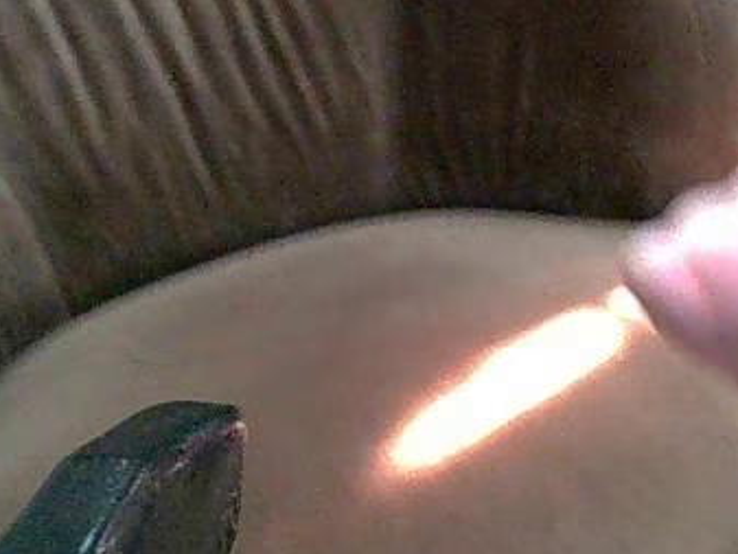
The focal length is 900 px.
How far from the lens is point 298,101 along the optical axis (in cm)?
78.2

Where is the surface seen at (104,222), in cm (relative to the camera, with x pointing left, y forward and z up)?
(20.5, 72.1, 4.1)

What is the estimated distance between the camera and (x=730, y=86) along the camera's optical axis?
70.6 centimetres

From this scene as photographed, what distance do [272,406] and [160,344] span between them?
0.145 metres

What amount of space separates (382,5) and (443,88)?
0.285ft

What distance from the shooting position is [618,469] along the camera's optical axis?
447mm

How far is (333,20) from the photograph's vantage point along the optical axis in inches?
30.87

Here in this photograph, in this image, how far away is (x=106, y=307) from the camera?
2.356 feet

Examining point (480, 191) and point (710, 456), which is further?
point (480, 191)

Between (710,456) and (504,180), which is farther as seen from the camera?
(504,180)

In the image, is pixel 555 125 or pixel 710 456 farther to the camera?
pixel 555 125

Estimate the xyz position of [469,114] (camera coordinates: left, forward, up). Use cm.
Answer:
(-8.9, 79.6, 14.1)

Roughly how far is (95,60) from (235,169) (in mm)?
134

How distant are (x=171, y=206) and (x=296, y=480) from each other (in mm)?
360

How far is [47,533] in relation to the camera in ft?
0.230

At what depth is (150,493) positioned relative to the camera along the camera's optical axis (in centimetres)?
7.5

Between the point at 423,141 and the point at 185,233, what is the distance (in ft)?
0.742

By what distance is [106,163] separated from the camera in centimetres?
71.6

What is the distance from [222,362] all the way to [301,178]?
0.878ft

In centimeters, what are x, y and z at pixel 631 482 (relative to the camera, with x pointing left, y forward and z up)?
(-13.4, 44.1, -10.5)

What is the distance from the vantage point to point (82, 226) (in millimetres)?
713
